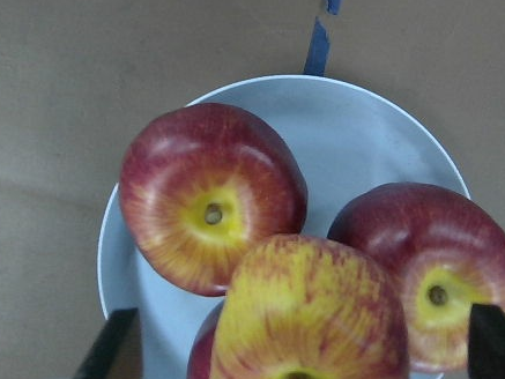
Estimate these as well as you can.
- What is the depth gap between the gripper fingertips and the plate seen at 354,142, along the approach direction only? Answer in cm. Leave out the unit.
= 10.8
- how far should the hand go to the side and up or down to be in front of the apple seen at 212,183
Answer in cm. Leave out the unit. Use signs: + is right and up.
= [-3.1, 3.3]
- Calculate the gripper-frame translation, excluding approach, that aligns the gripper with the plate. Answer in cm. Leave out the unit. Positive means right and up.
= [3.2, 3.9]
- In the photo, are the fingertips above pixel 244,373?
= yes
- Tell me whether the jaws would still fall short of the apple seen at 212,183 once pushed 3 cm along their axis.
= yes
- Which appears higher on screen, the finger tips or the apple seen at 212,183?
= the apple seen at 212,183
